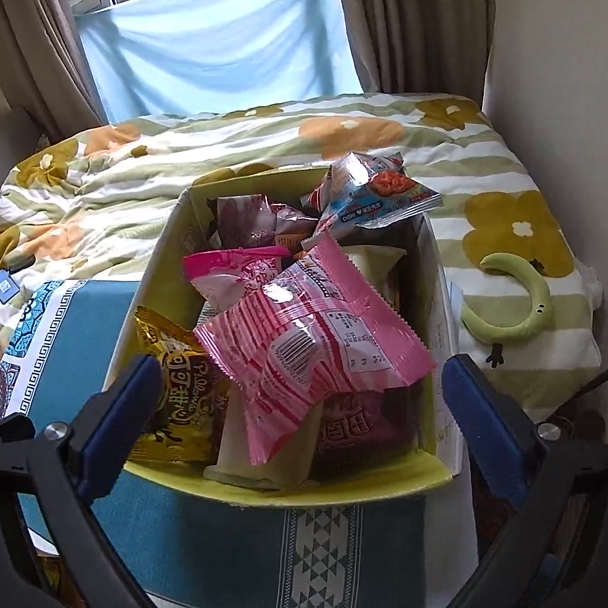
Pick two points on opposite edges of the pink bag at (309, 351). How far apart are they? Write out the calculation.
Actual size ≈ 8.9 cm
Endpoints: (243, 399), (382, 299)
Size in pixels = √((382 - 243)² + (399 - 299)²) = 171 px
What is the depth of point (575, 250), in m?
0.65
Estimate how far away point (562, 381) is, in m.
0.42
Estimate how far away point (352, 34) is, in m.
1.04
